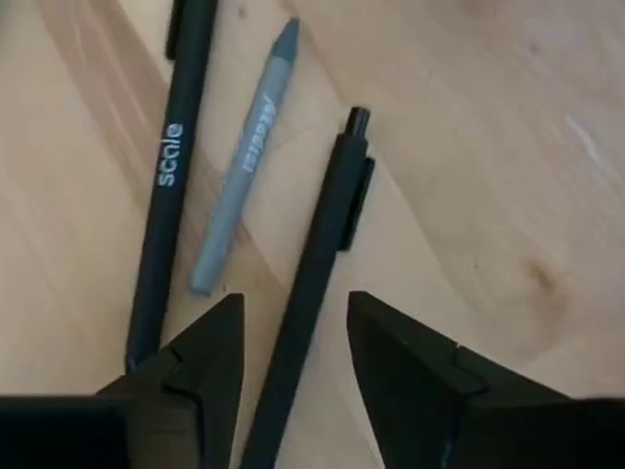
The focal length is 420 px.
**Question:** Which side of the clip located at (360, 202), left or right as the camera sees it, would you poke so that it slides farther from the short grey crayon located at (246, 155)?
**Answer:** left

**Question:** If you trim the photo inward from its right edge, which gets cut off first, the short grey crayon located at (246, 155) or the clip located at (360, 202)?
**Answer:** the clip

